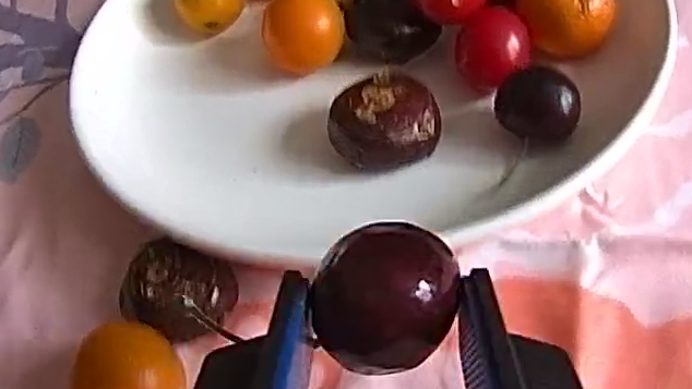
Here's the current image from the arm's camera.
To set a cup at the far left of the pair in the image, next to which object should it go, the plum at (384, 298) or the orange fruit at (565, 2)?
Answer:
The plum
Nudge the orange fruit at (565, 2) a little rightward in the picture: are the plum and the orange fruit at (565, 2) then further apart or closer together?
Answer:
Further apart
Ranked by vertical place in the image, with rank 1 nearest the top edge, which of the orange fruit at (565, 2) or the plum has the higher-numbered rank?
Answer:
The plum
